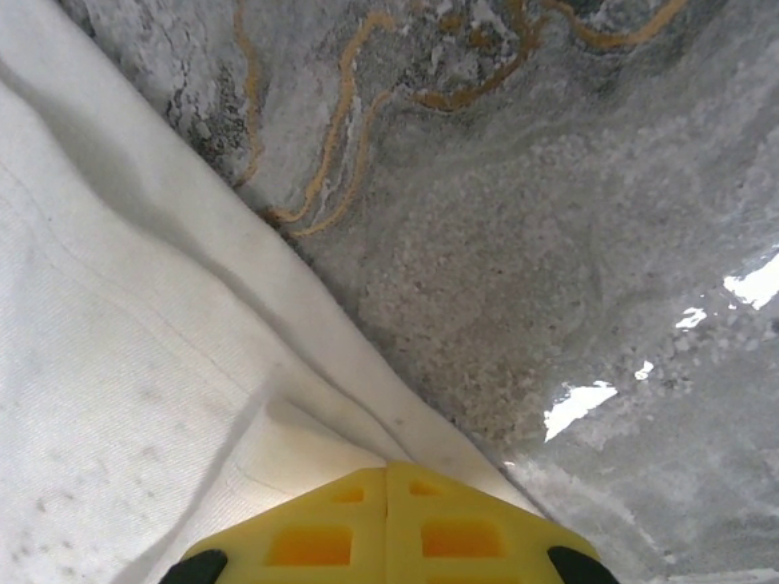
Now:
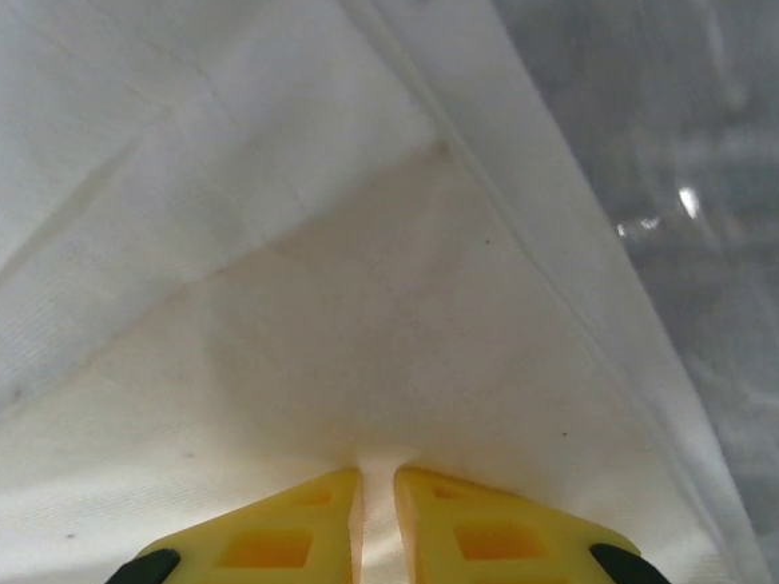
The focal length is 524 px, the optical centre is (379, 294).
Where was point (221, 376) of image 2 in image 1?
out of view
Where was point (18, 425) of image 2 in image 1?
out of view
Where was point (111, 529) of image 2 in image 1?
out of view
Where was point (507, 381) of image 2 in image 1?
out of view
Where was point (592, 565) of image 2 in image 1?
on the gripper
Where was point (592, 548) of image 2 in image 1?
on the gripper
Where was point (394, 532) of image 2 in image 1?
out of view
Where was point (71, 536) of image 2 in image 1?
out of view
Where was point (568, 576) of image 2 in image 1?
on the gripper
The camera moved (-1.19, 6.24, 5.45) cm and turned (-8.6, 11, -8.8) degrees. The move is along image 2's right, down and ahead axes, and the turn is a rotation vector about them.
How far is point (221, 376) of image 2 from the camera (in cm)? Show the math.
Match in image 1: out of view, so can't triangulate
Depth ≈ 8.0 cm
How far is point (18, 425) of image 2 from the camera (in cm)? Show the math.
Match in image 1: out of view, so can't triangulate
Depth ≈ 8.9 cm
